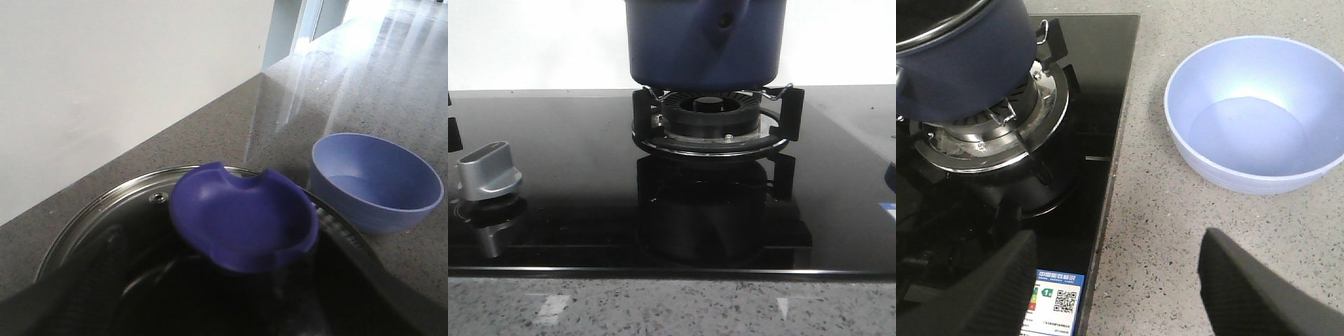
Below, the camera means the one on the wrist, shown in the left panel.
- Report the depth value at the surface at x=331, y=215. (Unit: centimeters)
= 18.4
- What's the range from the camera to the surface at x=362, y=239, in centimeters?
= 17.1
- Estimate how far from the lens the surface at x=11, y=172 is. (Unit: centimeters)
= 34.3
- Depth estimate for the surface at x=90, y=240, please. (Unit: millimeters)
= 183
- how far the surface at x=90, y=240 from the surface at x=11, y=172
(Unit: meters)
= 0.214
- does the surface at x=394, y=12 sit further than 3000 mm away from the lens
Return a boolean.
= false
